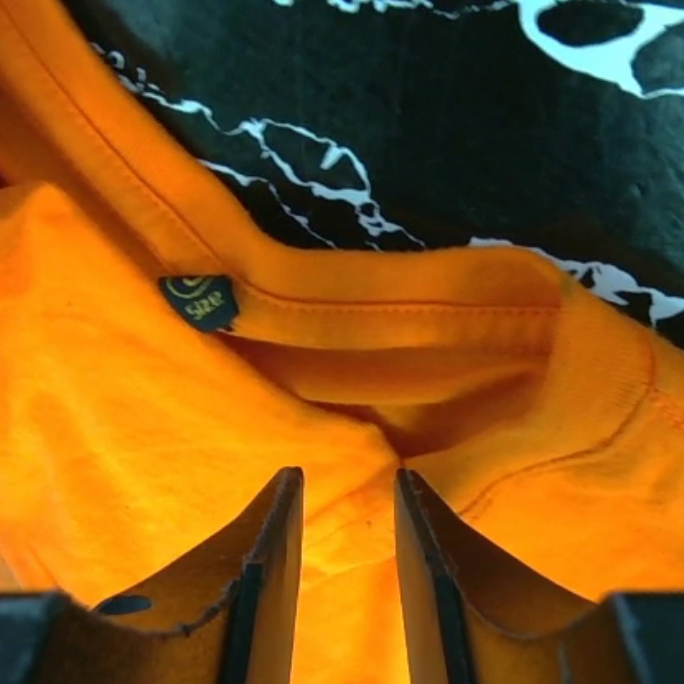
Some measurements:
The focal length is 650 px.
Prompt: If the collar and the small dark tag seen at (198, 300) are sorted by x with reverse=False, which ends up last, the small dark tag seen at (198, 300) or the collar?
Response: the collar

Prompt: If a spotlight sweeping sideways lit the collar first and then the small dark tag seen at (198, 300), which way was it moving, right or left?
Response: left

